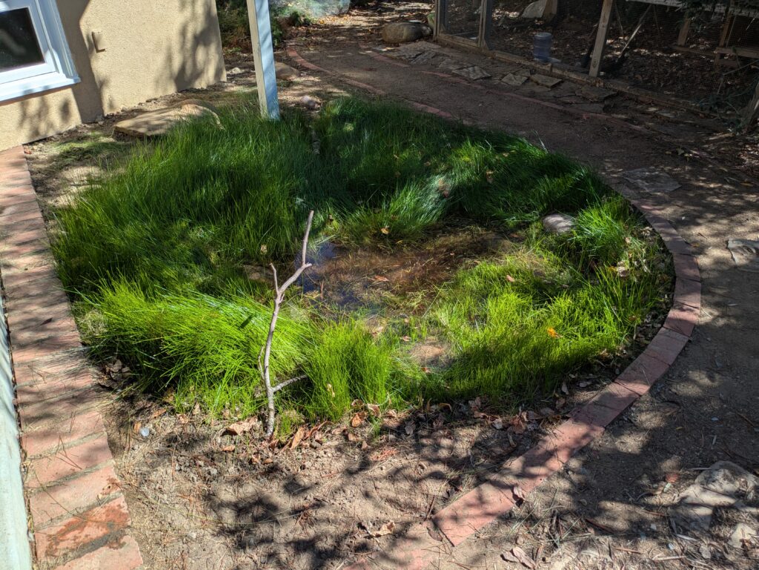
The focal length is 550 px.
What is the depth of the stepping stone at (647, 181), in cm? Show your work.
Edge pixels: (626, 171), (673, 191)
True size ≈ 29.5 cm
Size in the image = √((673 - 626)² + (191 - 171)²) = 51 px
Depth = focal length × true size / size in the image = 550 × 29.5 / 51 = 318.1 cm
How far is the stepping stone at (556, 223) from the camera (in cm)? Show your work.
Edge pixels: (542, 221), (575, 225)
True size ≈ 16.6 cm
Size in the image = √((575 - 542)² + (225 - 221)²) = 33 px
Depth = focal length × true size / size in the image = 550 × 16.6 / 33 = 276.7 cm
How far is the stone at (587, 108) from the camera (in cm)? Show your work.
Edge pixels: (571, 105), (603, 106)
True size ≈ 26.7 cm
Size in the image = √((603 - 571)² + (106 - 105)²) = 32 px
Depth = focal length × true size / size in the image = 550 × 26.7 / 32 = 458.9 cm
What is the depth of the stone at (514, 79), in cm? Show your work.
Edge pixels: (501, 78), (526, 81)
True size ≈ 23.5 cm
Size in the image = √((526 - 501)² + (81 - 78)²) = 25 px
Depth = focal length × true size / size in the image = 550 × 23.5 / 25 = 517.0 cm
